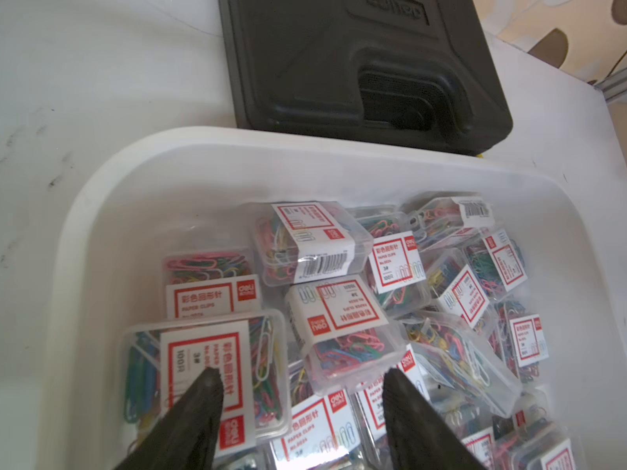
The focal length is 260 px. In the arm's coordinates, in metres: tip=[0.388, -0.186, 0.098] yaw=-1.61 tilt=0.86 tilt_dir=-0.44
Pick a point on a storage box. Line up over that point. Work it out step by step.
Storage box: at (181, 136)
Going straight down, the gripper lands at: (280, 371)
Gap right in the image: about -0.053 m
Gap up in the image: about 0.090 m
Image right, in the arm's axes = (cos(yaw), sin(yaw)) = (cos(-1.61), sin(-1.61)) = (-0.039, -0.999)
Image up, in the arm's axes = (-sin(yaw), cos(yaw)) = (0.999, -0.039)
Move = gap right * image right + gap up * image up = -0.053 * (-0.039, -0.999) + 0.090 * (0.999, -0.039) = (0.092, 0.049) m
Target = tip + move = (0.388, -0.186) + (0.092, 0.049) = (0.480, -0.137) m
Length of the move = sqrt(0.092^2 + 0.049^2) = 0.104 m
Lined up before the move (within 0.02 m)? 0.104 >= 0.02, so no
